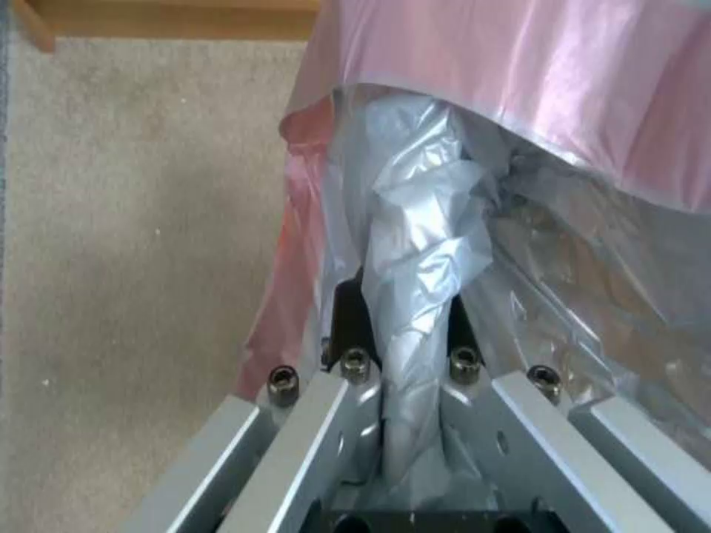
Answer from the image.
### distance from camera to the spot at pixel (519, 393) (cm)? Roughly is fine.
8 centimeters

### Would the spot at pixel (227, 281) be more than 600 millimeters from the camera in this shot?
no

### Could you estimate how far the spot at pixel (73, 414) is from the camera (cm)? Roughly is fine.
34 centimeters

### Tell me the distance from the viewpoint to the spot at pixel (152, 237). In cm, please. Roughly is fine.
39 centimeters

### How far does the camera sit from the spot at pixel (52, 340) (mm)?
350 millimeters

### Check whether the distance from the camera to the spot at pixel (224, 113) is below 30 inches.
yes

